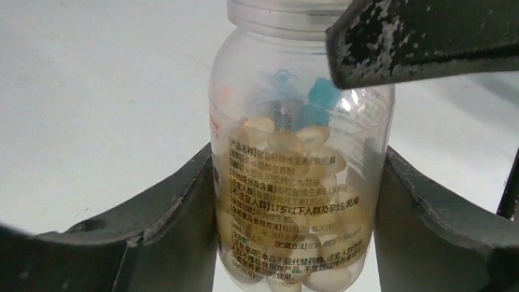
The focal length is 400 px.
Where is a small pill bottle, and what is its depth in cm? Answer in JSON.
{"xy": [299, 132], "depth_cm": 9.3}
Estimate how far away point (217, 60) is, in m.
0.102
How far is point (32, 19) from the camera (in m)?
0.377
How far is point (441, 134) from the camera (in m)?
0.418
